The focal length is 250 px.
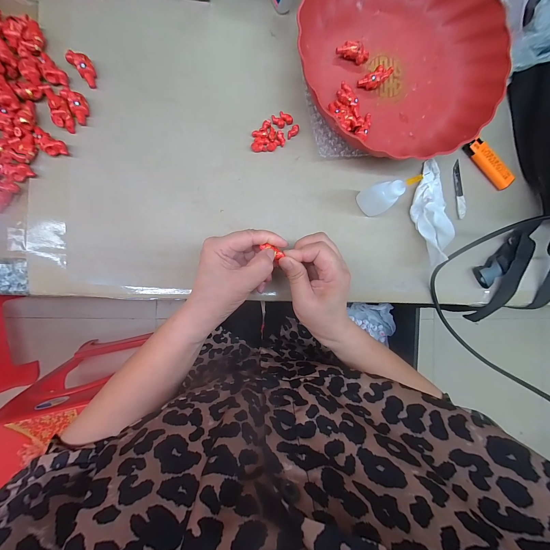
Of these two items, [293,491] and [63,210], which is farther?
[63,210]

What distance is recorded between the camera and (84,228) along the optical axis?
27.3 centimetres

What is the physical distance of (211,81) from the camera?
0.987 ft

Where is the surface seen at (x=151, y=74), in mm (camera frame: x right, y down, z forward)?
(-143, -232, 290)

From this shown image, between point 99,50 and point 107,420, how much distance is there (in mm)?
397

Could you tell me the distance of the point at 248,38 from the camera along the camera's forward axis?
0.31 m

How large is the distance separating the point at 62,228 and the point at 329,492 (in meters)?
0.34

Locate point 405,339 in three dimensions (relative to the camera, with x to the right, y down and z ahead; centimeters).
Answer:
(53.0, 26.1, 101.7)

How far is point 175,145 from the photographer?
293 millimetres

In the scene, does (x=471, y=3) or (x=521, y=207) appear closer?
(x=471, y=3)

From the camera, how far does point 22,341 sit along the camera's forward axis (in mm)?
877

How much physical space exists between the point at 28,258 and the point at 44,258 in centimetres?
1.5

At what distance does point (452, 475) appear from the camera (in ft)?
0.58

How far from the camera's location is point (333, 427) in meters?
0.20

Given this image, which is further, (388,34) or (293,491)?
(388,34)

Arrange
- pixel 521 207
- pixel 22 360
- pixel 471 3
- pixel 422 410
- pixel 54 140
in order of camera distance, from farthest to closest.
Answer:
pixel 22 360
pixel 521 207
pixel 471 3
pixel 54 140
pixel 422 410

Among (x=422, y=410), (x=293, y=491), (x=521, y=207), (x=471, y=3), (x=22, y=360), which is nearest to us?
(x=293, y=491)

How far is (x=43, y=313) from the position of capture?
3.014 ft

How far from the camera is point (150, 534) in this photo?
144mm

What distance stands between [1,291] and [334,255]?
0.35 metres

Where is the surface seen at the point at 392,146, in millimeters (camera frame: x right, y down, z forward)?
(150, -164, 321)

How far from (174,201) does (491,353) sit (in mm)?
1933

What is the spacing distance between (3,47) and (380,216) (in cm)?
44.1
